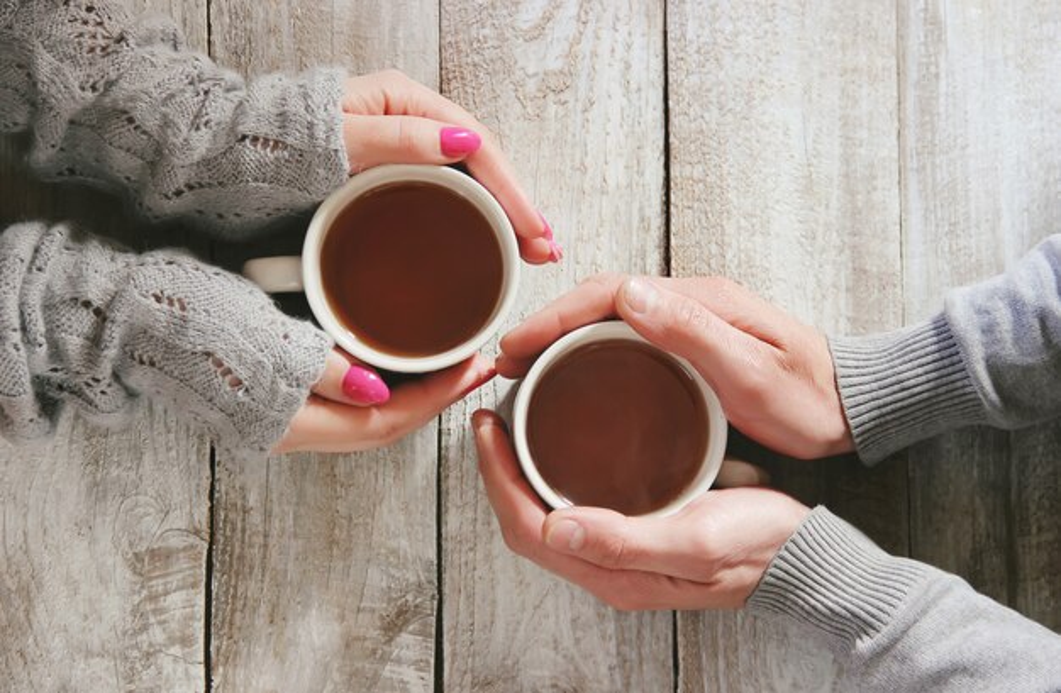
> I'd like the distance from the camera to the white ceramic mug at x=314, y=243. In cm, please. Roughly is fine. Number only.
61
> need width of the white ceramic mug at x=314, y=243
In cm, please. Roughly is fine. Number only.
8
